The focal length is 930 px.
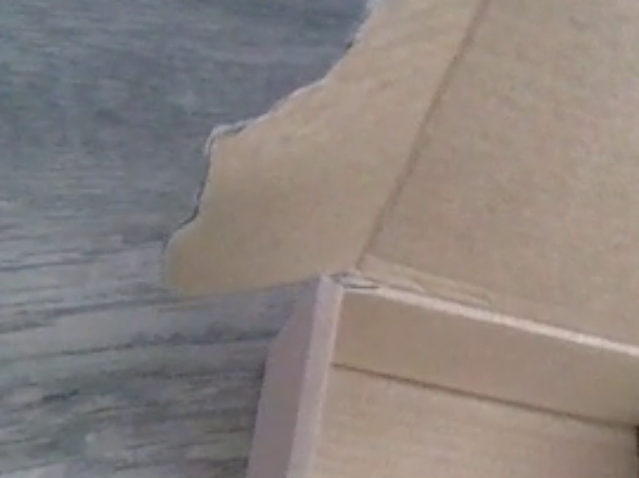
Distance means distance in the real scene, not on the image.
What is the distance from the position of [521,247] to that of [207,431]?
0.096m

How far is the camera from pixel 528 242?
16.9 centimetres

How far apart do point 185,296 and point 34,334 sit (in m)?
0.038

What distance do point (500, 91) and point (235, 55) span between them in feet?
0.439

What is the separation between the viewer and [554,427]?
0.253 metres

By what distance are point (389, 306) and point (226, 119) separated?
0.292 feet

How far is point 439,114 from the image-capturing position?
5.69 inches

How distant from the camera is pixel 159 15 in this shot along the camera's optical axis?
0.846ft

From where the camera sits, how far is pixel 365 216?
0.162m

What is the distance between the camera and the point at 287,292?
24.3 cm

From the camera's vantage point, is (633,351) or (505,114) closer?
(505,114)

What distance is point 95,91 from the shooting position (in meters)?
0.245

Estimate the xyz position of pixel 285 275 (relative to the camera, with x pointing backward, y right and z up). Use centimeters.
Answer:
(-16.5, -0.6, -0.7)

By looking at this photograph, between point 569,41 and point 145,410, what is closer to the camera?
point 569,41

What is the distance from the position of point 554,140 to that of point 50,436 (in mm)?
134

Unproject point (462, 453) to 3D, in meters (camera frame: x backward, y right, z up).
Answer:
(-0.243, 0.038, -0.057)

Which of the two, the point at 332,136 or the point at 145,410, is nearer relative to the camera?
the point at 332,136

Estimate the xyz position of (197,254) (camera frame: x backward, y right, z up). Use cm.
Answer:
(-14.3, -1.9, -0.3)

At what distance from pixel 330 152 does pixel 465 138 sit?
2.5cm

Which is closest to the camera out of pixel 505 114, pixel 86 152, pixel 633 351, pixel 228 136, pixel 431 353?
pixel 228 136

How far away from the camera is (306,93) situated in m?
0.122

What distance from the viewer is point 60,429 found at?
0.703 feet

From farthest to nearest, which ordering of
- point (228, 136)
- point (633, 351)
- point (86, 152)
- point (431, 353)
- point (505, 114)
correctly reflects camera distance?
point (86, 152) > point (431, 353) > point (633, 351) > point (505, 114) > point (228, 136)
